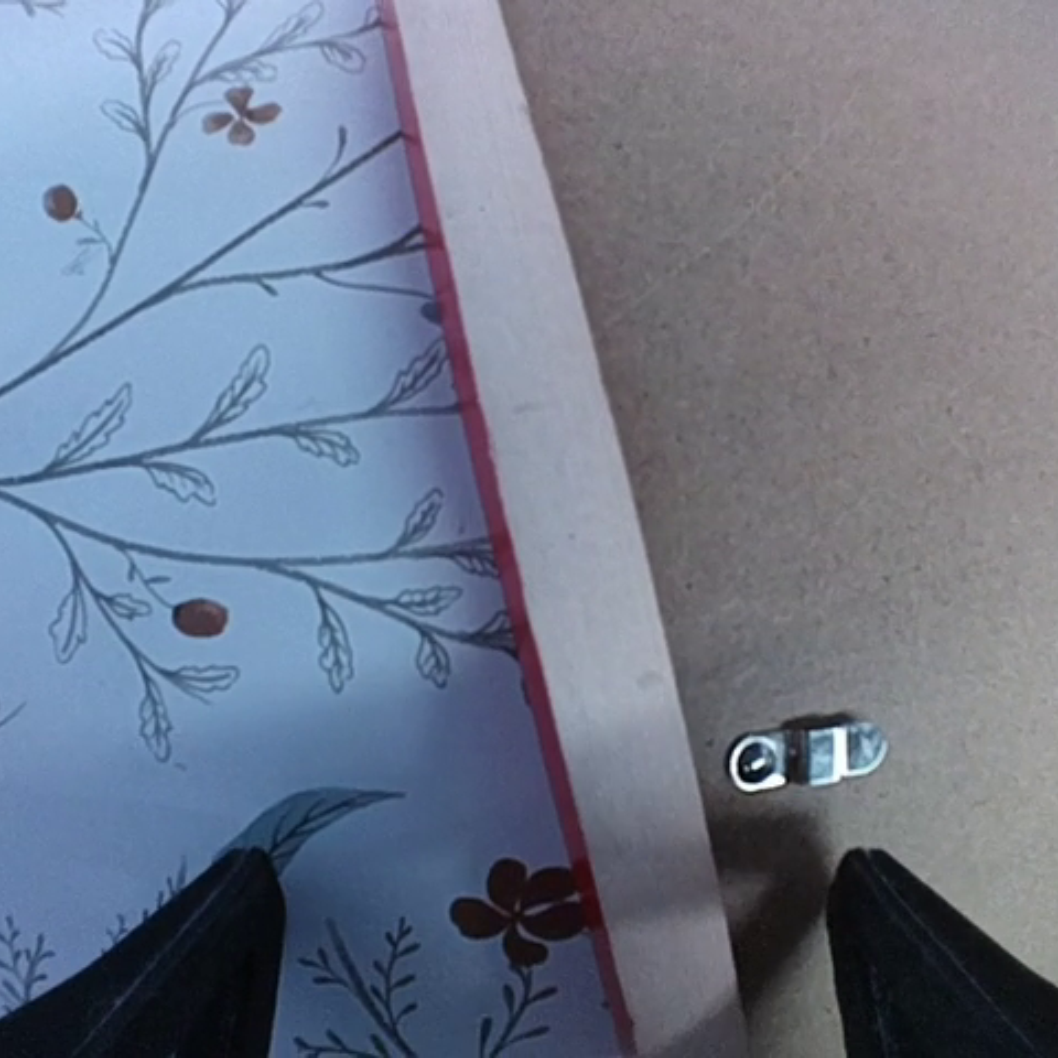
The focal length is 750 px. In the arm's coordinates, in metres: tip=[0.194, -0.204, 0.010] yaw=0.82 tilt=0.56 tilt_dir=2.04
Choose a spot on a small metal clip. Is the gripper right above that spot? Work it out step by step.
Small metal clip: at (827, 750)
Going straight down, the gripper lands at: (541, 871)
Error right in the image ≈ 0.042 m
Error up in the image ≈ 0.018 m
Image right, in the arm's axes = (cos(yaw), sin(yaw)) = (cos(0.82), sin(0.82)) = (0.682, 0.731)
Image up, in the arm's axes = (-sin(yaw), cos(yaw)) = (-0.731, 0.682)
Move = error right × image right + error up × image up = 0.042 × (0.682, 0.731) + 0.018 × (-0.731, 0.682) = (0.015, 0.043) m
Target = tip + move = (0.194, -0.204) + (0.015, 0.043) = (0.209, -0.161) m
Distance to move = √(0.015² + 0.043²) = 0.046 m
Lined up (within 0.02 m)? 0.046 ≥ 0.02, so no
